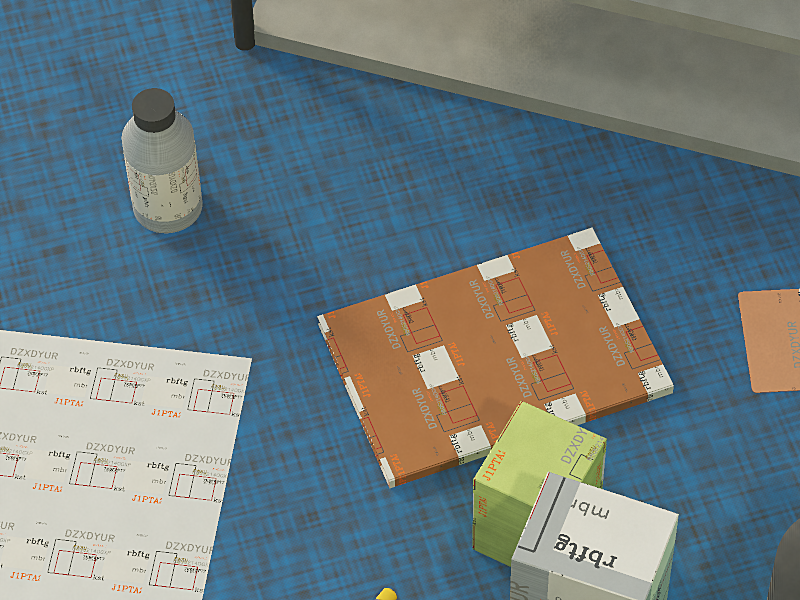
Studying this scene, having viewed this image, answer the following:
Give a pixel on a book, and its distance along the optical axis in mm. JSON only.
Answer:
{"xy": [491, 354], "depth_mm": 1937}

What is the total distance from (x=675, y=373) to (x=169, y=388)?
0.359m

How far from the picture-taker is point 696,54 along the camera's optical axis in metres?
2.078

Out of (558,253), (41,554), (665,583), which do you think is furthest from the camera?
(558,253)

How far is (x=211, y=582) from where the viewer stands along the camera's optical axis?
6.070 ft

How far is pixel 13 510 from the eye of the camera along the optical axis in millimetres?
1884

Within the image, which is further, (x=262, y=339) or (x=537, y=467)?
(x=262, y=339)

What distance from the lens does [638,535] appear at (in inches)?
66.27

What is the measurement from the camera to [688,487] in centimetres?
188.5

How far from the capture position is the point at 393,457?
6.203 ft

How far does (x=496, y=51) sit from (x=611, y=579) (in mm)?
553

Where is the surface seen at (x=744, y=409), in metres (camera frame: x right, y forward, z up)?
(0.242, 1.920, -0.077)

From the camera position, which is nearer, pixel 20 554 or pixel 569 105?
pixel 20 554

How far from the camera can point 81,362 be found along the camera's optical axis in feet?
6.401

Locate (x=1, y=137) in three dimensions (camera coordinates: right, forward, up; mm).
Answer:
(-301, 2066, 123)

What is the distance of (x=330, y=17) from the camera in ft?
6.905

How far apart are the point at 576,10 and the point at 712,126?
150mm

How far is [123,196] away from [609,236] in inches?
14.25
